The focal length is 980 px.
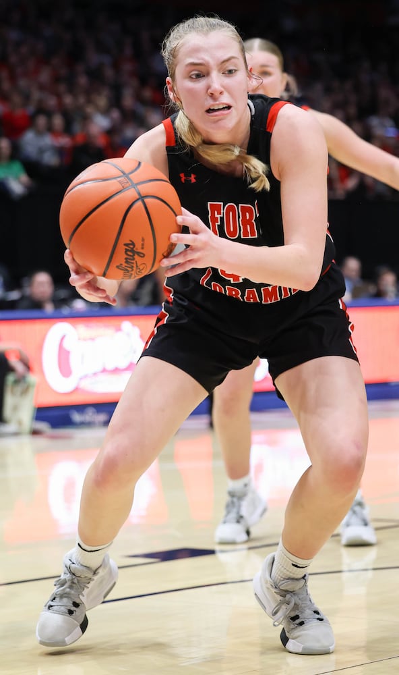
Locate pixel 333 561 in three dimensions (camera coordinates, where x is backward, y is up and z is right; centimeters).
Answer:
(-398, -91, 55)

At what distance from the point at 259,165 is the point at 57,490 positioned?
3457 millimetres

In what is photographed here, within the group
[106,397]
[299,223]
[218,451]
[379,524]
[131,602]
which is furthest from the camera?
[106,397]

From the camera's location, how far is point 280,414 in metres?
9.73

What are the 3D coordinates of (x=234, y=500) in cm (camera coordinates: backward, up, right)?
(-450, -75, 16)

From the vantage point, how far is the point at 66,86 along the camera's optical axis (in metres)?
13.6

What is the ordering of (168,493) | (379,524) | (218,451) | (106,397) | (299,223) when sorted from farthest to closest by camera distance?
(106,397) > (218,451) > (168,493) > (379,524) > (299,223)

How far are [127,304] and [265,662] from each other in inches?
318

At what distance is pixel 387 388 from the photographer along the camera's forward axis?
34.9 ft

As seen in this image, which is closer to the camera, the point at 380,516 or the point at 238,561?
the point at 238,561

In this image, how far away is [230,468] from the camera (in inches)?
177

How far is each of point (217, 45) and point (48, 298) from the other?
6678mm

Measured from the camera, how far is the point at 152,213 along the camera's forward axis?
2525 millimetres

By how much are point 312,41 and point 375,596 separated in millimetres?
17185

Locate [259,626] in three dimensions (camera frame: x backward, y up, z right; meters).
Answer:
(-3.14, -0.92, 0.19)

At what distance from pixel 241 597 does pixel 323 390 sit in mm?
1011

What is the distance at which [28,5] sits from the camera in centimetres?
1556

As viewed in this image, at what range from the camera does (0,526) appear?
15.8 ft

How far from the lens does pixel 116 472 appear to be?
9.15 ft

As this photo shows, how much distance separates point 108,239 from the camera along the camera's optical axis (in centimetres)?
254

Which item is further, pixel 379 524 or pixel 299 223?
pixel 379 524

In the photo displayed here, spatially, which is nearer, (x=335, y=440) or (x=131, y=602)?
(x=335, y=440)

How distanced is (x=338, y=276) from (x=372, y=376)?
7.44 m
